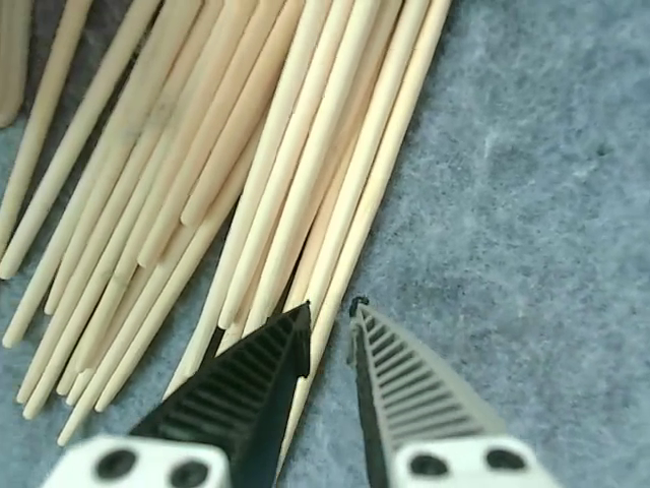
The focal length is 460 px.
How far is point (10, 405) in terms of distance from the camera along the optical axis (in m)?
0.190

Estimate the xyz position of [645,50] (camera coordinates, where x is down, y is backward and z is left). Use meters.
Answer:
(-0.045, -0.107, -0.076)

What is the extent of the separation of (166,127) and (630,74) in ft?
0.399

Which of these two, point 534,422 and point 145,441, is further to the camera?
point 534,422

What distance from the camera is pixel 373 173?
12.4 cm

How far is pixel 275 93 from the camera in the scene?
12.3 cm

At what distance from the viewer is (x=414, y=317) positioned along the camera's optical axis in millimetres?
141

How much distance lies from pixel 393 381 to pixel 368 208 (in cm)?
5.0

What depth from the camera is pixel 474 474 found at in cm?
7.0

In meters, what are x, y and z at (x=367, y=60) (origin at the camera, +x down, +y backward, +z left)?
(-0.046, -0.115, -0.011)

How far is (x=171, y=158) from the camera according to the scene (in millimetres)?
135

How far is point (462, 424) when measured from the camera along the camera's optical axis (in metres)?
0.082

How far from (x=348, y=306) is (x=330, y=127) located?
56mm

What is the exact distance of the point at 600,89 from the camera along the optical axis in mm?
112

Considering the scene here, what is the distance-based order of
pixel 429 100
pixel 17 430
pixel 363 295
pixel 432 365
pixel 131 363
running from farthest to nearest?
pixel 17 430 > pixel 131 363 > pixel 363 295 > pixel 429 100 > pixel 432 365

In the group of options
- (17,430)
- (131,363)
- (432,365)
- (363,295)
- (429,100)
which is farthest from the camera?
(17,430)

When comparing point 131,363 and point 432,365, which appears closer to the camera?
point 432,365

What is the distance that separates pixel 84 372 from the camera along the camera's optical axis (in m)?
0.169

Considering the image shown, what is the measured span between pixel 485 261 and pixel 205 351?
0.316ft

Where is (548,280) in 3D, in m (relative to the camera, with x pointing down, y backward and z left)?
(0.010, -0.129, -0.063)

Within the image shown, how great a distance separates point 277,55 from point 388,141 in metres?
0.037

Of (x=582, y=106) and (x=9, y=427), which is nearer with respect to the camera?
(x=582, y=106)

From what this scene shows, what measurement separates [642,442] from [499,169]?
9.5 centimetres
